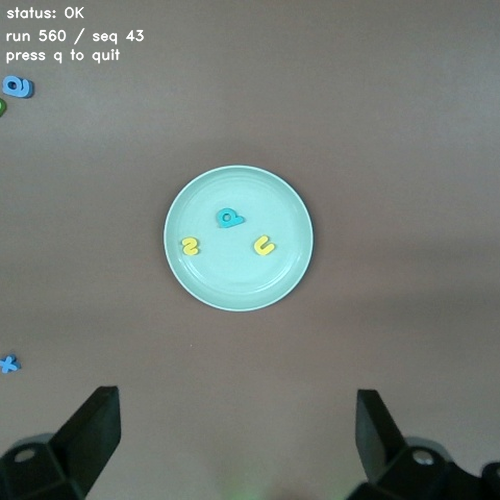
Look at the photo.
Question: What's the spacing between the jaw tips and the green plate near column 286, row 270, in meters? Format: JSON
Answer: {"answer_m": 0.403}

